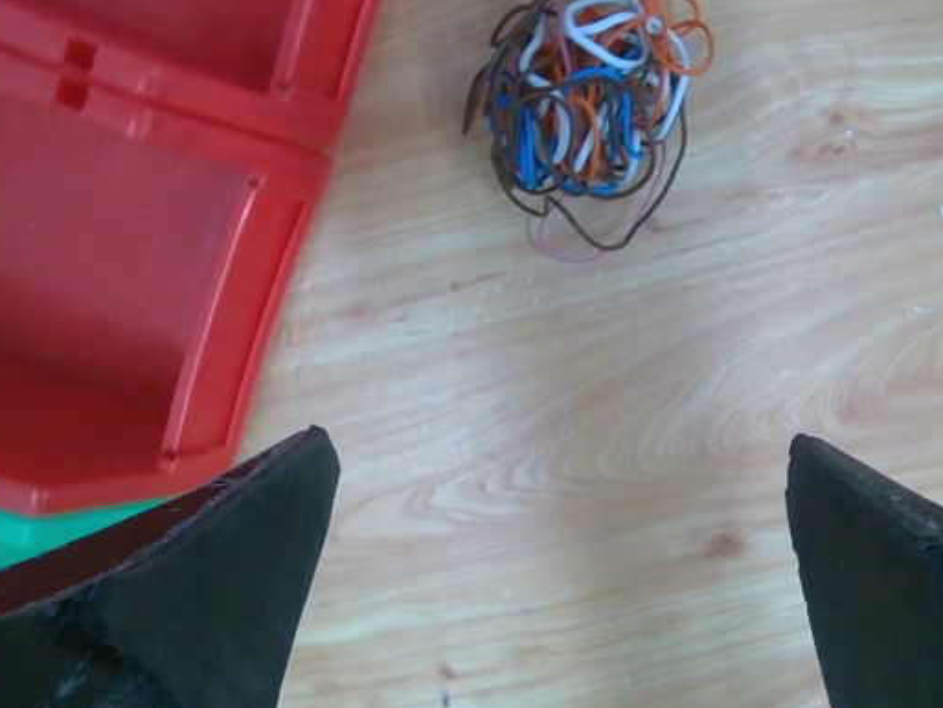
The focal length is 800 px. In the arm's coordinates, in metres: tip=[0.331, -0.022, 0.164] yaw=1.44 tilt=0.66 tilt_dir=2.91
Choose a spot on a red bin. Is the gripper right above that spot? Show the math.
Red bin: pixel (26, 223)
Going straight down, the gripper lands at: (524, 306)
Offset right in the picture ≈ -0.172 m
Offset up in the picture ≈ 0.031 m
Picture right, in the arm's axes = (cos(yaw), sin(yaw)) = (cos(1.44), sin(1.44)) = (0.130, 0.991)
Picture up, in the arm's axes = (-sin(yaw), cos(yaw)) = (-0.991, 0.130)
Move = offset right × picture right + offset up × picture up = -0.172 × (0.130, 0.991) + 0.031 × (-0.991, 0.130) = (-0.053, -0.166) m
Target = tip + move = (0.331, -0.022) + (-0.053, -0.166) = (0.278, -0.188) m
Length of the move = √((-0.053)² + (-0.166)²) = 0.174 m
Lined up (within 0.02 m)? 0.174 ≥ 0.02, so no
